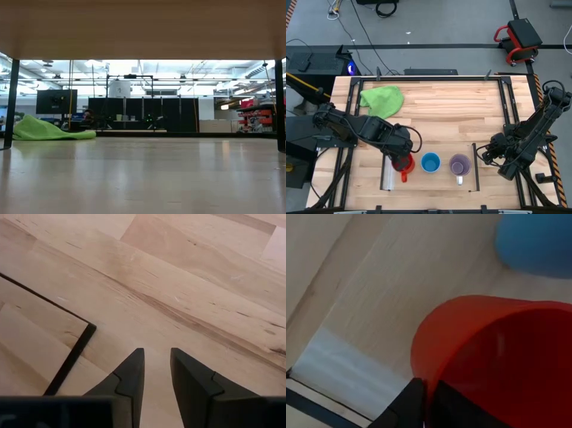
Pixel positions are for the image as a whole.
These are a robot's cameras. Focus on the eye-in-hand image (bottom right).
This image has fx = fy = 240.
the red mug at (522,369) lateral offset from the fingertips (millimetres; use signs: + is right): 63
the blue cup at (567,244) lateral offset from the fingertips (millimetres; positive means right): 71
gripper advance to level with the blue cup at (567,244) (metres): 0.03
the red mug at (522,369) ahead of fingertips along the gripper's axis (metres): 0.04
